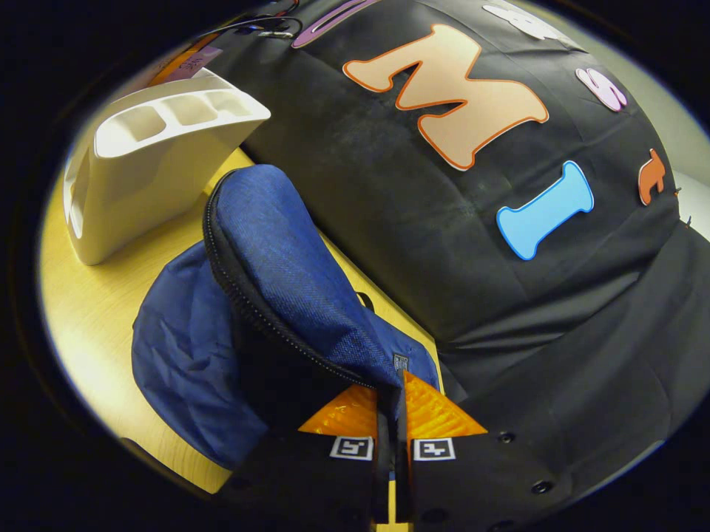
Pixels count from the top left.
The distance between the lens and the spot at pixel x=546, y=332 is 54.7 cm.
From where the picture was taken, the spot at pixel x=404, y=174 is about 43.9 cm away.
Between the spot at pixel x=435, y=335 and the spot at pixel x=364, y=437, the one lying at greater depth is the spot at pixel x=435, y=335.
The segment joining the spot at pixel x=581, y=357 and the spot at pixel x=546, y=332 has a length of 18.0 cm.
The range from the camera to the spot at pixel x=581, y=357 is 44.3 cm.
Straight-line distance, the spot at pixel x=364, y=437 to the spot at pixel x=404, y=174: 47.5 cm.
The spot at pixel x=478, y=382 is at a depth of 66.7 cm.
